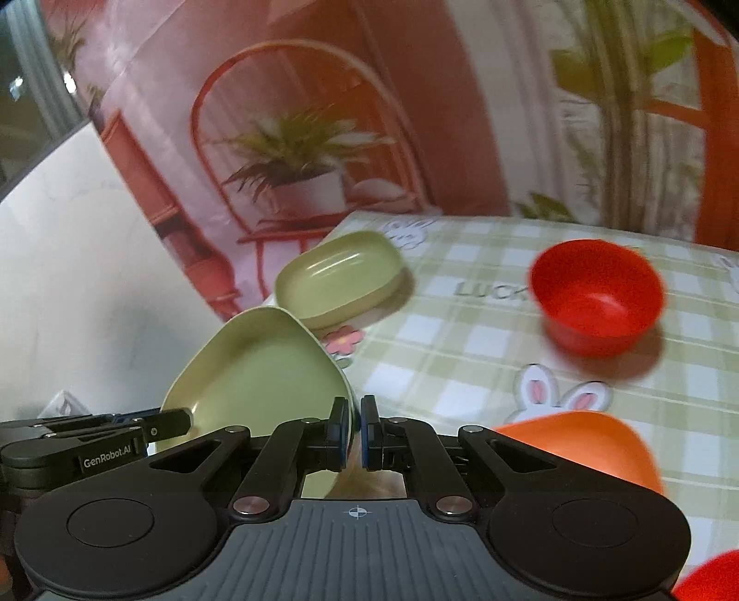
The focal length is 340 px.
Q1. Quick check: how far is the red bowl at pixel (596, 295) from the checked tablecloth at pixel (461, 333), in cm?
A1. 13.3 cm

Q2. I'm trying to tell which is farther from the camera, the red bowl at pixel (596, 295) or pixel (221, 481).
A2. the red bowl at pixel (596, 295)

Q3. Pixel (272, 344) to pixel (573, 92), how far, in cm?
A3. 40.2 cm

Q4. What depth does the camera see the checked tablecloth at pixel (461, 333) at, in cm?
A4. 29.4 cm

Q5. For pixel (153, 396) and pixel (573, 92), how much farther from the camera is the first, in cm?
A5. 87.2 cm

